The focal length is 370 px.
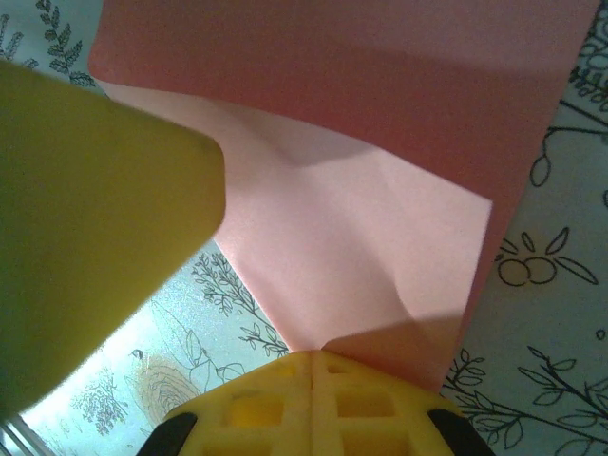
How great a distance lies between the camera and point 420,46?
0.204ft

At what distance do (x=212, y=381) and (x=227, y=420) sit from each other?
2.30 inches

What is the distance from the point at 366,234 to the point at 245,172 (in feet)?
0.10

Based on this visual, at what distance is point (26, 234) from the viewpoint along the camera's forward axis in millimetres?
33

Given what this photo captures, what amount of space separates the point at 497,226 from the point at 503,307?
0.052 feet

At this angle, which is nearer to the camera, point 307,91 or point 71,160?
point 71,160

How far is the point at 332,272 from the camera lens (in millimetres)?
83

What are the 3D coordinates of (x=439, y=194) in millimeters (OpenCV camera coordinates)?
(24, -6, 67)

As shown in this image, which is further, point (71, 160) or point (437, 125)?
point (437, 125)

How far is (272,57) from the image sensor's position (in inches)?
2.98

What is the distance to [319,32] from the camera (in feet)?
0.23

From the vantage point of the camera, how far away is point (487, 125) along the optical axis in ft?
0.20

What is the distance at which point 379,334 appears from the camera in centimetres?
8.0

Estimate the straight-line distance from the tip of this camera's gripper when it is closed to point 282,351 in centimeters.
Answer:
1.0

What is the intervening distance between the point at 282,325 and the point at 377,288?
0.03 m

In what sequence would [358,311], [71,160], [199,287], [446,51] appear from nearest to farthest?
1. [71,160]
2. [446,51]
3. [358,311]
4. [199,287]

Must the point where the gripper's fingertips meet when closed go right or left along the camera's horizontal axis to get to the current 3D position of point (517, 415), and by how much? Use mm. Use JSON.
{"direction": "right", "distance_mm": 40}

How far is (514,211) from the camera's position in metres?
0.06

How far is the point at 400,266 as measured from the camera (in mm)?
74

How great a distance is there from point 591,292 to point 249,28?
0.08m

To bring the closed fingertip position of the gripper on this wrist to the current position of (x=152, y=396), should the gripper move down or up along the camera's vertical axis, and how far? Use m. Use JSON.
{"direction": "down", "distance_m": 0.028}

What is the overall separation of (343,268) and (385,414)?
30 millimetres

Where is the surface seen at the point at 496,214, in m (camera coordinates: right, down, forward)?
(0.033, -0.002, 0.064)

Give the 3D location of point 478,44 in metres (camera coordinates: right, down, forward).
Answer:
(0.027, -0.029, 0.058)

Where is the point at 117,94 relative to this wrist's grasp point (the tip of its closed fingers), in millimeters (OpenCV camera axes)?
(-53, -72, 8)

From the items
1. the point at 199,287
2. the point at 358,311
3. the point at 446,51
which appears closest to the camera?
the point at 446,51

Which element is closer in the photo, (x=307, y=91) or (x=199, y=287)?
(x=307, y=91)
